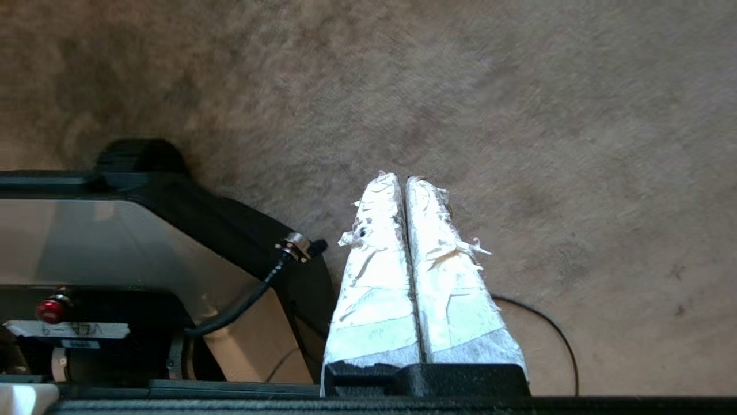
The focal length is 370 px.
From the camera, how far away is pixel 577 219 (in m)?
0.589

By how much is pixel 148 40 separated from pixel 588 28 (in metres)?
0.584

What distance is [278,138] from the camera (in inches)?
21.34

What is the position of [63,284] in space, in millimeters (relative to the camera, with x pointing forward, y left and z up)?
(355, 294, -71)

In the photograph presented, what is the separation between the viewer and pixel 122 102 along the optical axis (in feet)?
1.743

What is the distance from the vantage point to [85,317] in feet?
1.217

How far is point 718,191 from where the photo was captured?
1.854 ft

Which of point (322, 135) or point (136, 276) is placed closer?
point (136, 276)

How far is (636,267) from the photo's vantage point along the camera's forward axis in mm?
625

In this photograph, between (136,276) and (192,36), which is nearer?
(136,276)

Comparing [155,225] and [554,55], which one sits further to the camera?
[554,55]

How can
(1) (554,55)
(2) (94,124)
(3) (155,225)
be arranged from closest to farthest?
(3) (155,225) < (1) (554,55) < (2) (94,124)

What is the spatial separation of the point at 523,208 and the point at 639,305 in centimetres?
30.9

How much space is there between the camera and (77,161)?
57.2cm

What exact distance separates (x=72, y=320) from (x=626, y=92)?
72.8 centimetres

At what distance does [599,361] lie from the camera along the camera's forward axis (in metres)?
0.718

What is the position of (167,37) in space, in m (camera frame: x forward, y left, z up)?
(0.494, 0.270, 0.233)

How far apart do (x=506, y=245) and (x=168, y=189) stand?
0.501 metres

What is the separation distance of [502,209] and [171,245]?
46.4 cm

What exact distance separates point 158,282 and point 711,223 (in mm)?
792

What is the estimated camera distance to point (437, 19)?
475 millimetres

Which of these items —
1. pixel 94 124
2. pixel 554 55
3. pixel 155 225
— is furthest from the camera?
pixel 94 124

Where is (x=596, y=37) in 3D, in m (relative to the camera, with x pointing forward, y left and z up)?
(0.478, -0.301, 0.227)
